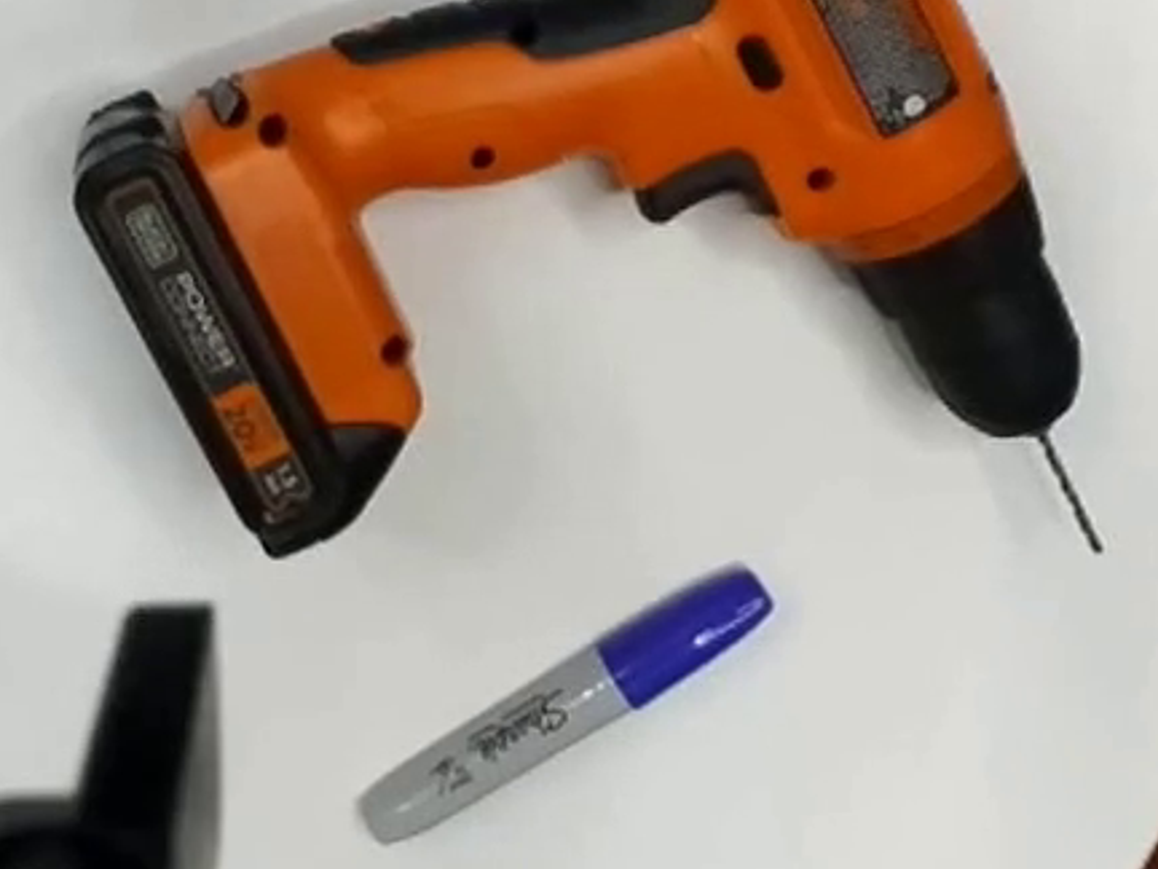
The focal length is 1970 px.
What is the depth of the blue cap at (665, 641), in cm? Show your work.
Real span ≈ 5.0 cm
Edges: (613, 677), (758, 580)
Span in the image = √((758 - 613)² + (677 - 580)²) = 174 px
Distance = focal length · real span / span in the image = 1970 · 5.0 / 174 = 56.6 cm
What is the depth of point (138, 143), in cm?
45.4
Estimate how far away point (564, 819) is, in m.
0.60
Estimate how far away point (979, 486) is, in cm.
57.1
